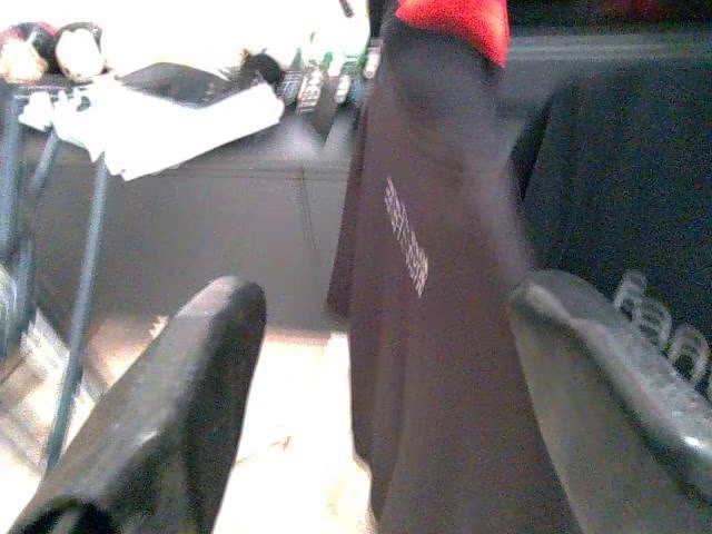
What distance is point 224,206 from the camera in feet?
1.847

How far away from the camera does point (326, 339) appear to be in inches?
28.33

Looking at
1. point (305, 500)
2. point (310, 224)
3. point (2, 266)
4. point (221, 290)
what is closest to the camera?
point (221, 290)

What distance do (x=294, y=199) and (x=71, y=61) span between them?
0.595m

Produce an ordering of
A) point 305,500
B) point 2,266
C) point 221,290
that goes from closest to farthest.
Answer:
point 221,290
point 2,266
point 305,500

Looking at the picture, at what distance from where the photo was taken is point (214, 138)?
1.774ft

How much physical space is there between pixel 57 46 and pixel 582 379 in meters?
1.034

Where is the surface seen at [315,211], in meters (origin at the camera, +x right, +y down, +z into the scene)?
(-0.053, -0.067, 0.544)

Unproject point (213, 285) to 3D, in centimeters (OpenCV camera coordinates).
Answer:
(-3.0, 0.4, 9.4)

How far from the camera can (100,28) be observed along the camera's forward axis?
2.618 feet

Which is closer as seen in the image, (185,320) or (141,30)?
(185,320)

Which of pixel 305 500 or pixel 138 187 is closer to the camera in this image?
pixel 138 187

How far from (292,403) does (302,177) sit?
536 mm

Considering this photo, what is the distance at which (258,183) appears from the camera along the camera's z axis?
0.534m

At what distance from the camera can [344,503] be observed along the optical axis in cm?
75.8

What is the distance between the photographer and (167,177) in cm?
55.7

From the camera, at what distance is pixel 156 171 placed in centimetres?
55.8

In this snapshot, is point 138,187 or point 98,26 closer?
point 138,187

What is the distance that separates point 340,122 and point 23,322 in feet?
1.253

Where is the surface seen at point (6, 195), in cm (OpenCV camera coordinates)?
(-22.5, -4.6, 28.5)

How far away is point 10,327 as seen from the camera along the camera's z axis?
27.7cm

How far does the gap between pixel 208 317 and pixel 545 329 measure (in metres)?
0.060
